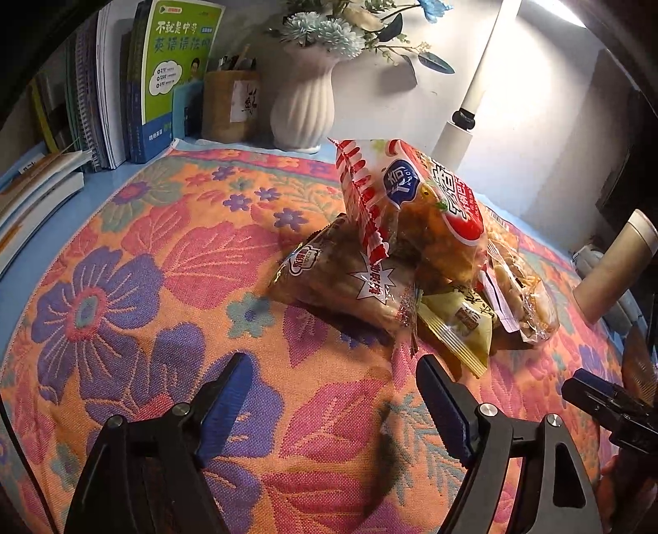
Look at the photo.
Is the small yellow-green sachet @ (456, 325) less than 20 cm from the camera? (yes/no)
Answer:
yes
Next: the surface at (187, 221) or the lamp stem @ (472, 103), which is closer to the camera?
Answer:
the surface at (187, 221)
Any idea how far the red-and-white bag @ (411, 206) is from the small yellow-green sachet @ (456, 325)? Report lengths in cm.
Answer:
8.0 cm
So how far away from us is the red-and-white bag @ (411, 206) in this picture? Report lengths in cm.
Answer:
11.4 cm
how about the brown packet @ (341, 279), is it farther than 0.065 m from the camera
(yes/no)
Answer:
yes
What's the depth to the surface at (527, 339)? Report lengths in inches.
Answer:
5.5 in
